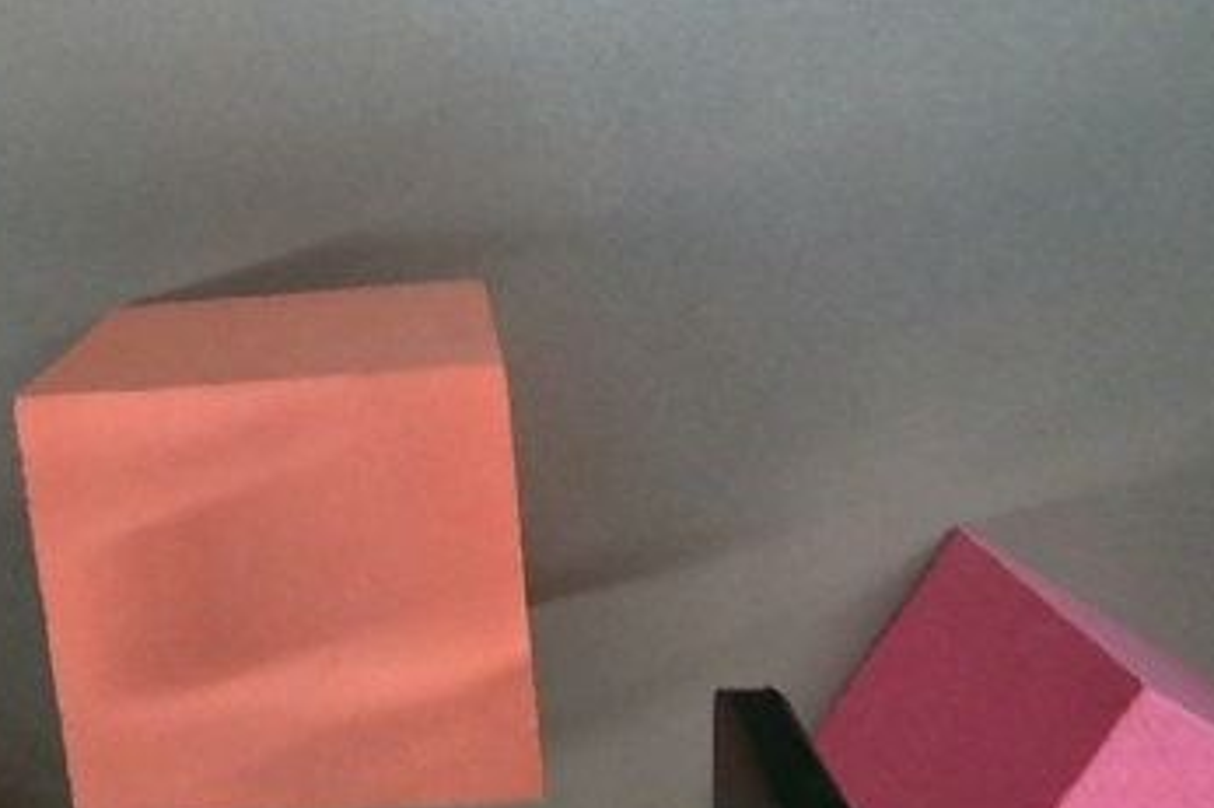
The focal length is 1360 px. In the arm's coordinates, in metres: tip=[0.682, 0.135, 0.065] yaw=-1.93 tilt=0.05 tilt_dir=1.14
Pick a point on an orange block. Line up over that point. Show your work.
Orange block: pixel (271, 480)
Going straight down, the gripper lands at: (327, 661)
Offset right in the image ≈ -0.007 m
Offset up in the image ≈ 0.024 m
Image right, in the arm's axes = (cos(yaw), sin(yaw)) = (cos(-1.93), sin(-1.93)) = (-0.352, -0.936)
Image up, in the arm's axes = (-sin(yaw), cos(yaw)) = (0.936, -0.352)
Move = offset right * image right + offset up * image up = -0.007 * (-0.352, -0.936) + 0.024 * (0.936, -0.352) = (0.025, -0.002) m
New position = tip + move = (0.682, 0.135) + (0.025, -0.002) = (0.707, 0.133) m
Length of the move = sqrt(0.025^2 + (-0.002)^2) = 0.025 m
Lined up to begin with (within 0.02 m)? 0.025 >= 0.02, so no
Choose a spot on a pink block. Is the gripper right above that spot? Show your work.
Pink block: pixel (1009, 732)
Going straight down, the gripper lands at: (327, 661)
Offset right in the image ≈ 0.096 m
Offset up in the image ≈ -0.020 m
Image right, in the arm's axes = (cos(yaw), sin(yaw)) = (cos(-1.93), sin(-1.93)) = (-0.352, -0.936)
Image up, in the arm's axes = (-sin(yaw), cos(yaw)) = (0.936, -0.352)
Move = offset right * image right + offset up * image up = 0.096 * (-0.352, -0.936) + (-0.020) * (0.936, -0.352) = (-0.053, -0.083) m
New position = tip + move = (0.682, 0.135) + (-0.053, -0.083) = (0.629, 0.052) m
Length of the move = sqrt((-0.053)^2 + (-0.083)^2) = 0.098 m
Lined up (within 0.02 m)? 0.098 >= 0.02, so no
